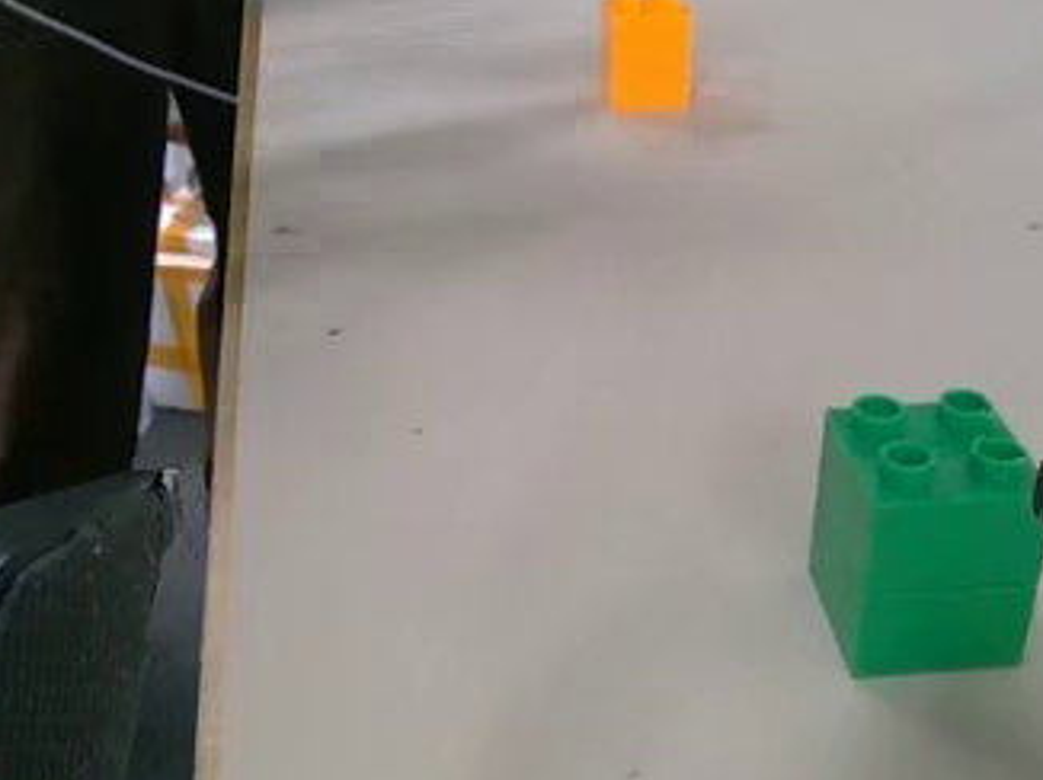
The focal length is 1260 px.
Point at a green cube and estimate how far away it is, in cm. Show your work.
Position in the image: (929, 535)
Edges: (918, 403), (937, 668)
Size in the image = sqrt((937 - 918)^2 + (668 - 403)^2) = 266 px
True size: about 4.8 cm
Depth = focal length * true size / size in the image = 1260 * 4.8 / 266 = 22.7 cm
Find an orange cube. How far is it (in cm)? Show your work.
Position in the image: (651, 30)
Edges: (606, 51), (692, 51)
Size in the image = 692 - 606 = 86 px
True size: about 3.3 cm
Depth = focal length * true size / size in the image = 1260 * 3.3 / 86 = 48.3 cm
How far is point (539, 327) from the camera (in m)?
0.345
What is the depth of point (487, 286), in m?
0.368
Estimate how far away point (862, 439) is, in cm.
22.6
